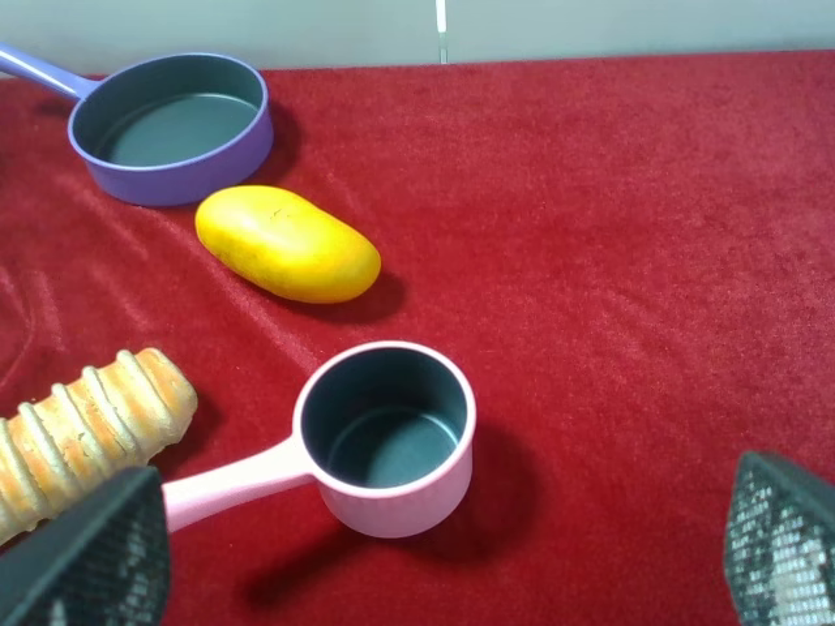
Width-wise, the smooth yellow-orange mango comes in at 0.06 m.
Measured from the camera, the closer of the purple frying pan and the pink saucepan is the pink saucepan.
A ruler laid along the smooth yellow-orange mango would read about 0.11 m.
